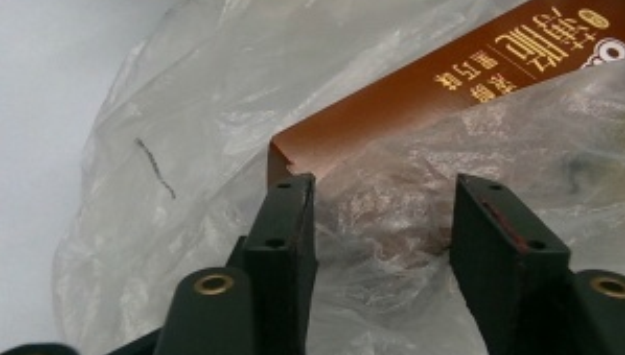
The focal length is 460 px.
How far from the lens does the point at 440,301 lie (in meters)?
0.108

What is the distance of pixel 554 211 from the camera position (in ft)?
0.379

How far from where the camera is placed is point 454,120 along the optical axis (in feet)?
0.397

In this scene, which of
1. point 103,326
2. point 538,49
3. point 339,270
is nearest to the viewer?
point 339,270

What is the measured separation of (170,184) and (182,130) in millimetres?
25

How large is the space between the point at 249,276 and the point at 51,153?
0.142 m

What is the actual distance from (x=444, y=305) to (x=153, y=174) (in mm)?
116

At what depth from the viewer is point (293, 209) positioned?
3.37 inches

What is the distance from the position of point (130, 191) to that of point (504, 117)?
13.0 cm

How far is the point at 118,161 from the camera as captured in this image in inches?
6.95

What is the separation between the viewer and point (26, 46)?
0.212m

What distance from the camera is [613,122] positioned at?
0.404 feet

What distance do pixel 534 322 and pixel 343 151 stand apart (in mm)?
57

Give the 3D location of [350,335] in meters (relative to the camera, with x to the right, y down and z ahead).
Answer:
(0.009, 0.039, 0.112)

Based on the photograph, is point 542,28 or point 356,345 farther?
point 542,28

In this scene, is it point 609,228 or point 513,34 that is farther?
point 513,34

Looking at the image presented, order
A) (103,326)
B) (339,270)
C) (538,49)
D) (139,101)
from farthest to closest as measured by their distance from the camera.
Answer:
(139,101) → (538,49) → (103,326) → (339,270)

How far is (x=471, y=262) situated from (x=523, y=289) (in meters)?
0.020

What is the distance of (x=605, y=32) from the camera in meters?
0.157

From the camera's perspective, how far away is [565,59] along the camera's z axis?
0.151 metres

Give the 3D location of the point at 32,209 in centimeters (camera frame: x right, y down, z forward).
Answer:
(-9.9, 1.2, 16.6)

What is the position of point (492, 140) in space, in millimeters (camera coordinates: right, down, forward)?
(49, -10, 120)
